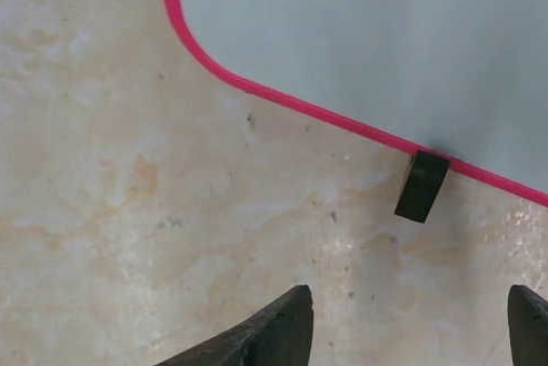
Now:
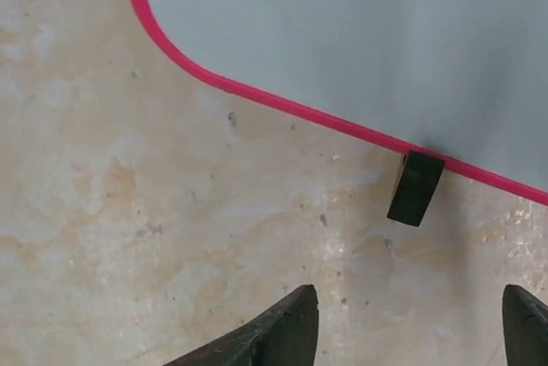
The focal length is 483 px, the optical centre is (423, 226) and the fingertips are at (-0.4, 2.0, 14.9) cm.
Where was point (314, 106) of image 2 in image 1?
[328, 107]
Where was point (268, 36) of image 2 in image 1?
[289, 41]
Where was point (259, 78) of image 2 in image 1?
[278, 80]
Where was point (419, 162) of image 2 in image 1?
[425, 161]
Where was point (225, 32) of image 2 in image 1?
[250, 37]
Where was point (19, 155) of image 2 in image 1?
[51, 149]
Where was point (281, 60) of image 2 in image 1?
[301, 64]
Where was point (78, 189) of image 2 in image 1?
[104, 183]
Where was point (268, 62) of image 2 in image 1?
[288, 66]
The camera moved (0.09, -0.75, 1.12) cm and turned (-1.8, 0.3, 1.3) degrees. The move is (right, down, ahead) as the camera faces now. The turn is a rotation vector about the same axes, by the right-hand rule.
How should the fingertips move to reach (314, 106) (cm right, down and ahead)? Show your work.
In image 1: (328, 107)
Lens distortion: small
Corrected for the turn = (328, 107) rotated by (1.8, -0.3, -1.3) degrees = (322, 93)
Disparity in y = 93 - 106 = -13 px
Pixels from centre = 93 - 226 = -133 px
Depth = (focal length * move down - pixels from centre * move ahead) / disparity = (483 * (-0.75) - (-133) * 1.12) / (-13) = (-362.25 - (-148.96)) / (-13) = -213.29 / (-13) = 16.4 cm
Right of the camera = (x - centre x) * depth / focal length = (314 - 423) * 16.4 / 483 = -3.7 cm
Down from the camera = (y - centre y) * depth / focal length = (106 - 226) * 16.4 / 483 = -4.1 cm
Offset = (right, down, depth) - fingertips = (-3.7, -4.1, 16.4) - (-0.4, 2.0, 14.9) = (-3.3, -6.1, 1.5) cm
Between the fingers? no
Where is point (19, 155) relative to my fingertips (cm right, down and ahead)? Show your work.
In image 1: (51, 149)
Lens distortion: small
Corrected for the turn = (51, 149) rotated by (1.8, -0.3, -1.3) degrees = (43, 142)
Disparity in x = 43 - 19 = 24 px
Pixels from centre = 43 - 423 = -380 px
Depth = (focal length * move right - pixels from centre * move ahead) / disparity = (483 * 0.09 - (-380) * 1.12) / 24 = (43.47 - (-425.6)) / 24 = 469.07 / 24 = 19.5 cm
Right of the camera: about -16.6 cm
Down from the camera: about -3.0 cm
Offset = (right, down, depth) - fingertips = (-16.6, -3.0, 19.5) - (-0.4, 2.0, 14.9) = (-16.2, -5.0, 4.6) cm
Between the fingers? no
